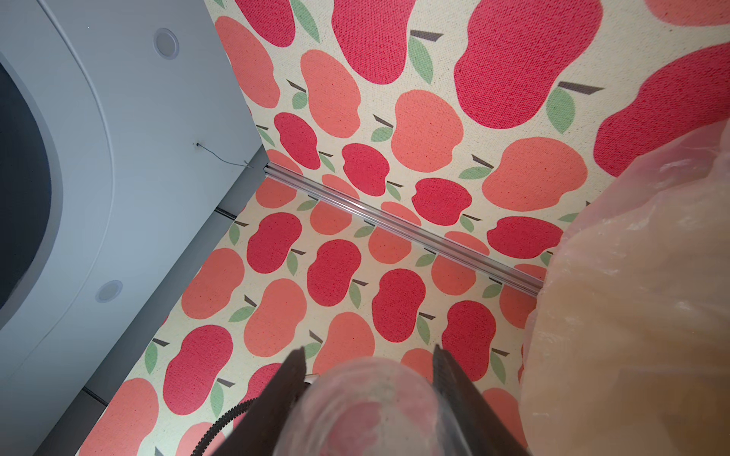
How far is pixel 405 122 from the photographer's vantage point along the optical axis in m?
0.494

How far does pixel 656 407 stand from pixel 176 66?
214.1 centimetres

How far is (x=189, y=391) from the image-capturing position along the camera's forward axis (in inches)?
24.72

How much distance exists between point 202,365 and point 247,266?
24.9 cm

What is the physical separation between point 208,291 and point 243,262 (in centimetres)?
11.6

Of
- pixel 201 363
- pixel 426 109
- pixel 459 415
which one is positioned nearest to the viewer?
pixel 459 415

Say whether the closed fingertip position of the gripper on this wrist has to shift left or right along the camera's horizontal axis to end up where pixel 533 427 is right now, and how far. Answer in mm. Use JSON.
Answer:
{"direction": "right", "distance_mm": 151}

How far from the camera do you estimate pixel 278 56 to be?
51.1cm

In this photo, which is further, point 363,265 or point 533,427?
point 363,265

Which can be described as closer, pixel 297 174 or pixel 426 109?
pixel 426 109

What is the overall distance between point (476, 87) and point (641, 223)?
26.5cm

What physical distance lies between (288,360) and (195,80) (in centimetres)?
209.2

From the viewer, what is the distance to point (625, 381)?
0.227 metres

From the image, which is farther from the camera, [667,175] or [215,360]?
[215,360]

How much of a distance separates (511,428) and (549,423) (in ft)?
1.674

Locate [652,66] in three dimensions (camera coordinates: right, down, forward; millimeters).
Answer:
(306, -154, 273)

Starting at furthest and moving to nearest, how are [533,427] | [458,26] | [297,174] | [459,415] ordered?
[297,174] → [458,26] → [533,427] → [459,415]

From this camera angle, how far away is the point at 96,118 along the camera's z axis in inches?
50.53

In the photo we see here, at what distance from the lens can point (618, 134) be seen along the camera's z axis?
1.111 feet

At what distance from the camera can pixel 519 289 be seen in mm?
726

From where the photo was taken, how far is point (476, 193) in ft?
1.820

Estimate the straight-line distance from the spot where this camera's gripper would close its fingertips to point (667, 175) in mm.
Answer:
253

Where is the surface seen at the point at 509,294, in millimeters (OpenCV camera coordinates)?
(407, 197, 728)

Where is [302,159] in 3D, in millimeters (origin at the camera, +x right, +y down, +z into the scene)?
(-198, -172, 780)

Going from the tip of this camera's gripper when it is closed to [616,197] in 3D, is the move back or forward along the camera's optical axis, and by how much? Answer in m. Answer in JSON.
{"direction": "forward", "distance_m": 0.128}

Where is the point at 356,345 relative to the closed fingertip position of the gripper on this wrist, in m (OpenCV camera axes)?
(-0.027, 0.258, 0.578)

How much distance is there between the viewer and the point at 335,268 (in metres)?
0.753
